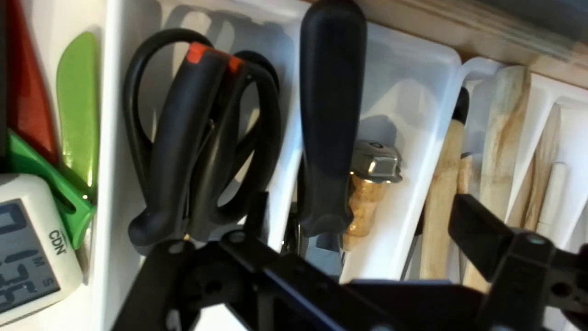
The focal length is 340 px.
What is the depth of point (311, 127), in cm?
16.7
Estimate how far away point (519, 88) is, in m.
0.210
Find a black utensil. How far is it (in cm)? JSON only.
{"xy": [333, 115], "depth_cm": 16.5}
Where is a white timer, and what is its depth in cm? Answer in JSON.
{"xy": [27, 248], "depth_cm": 17.2}
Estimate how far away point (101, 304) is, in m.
0.174
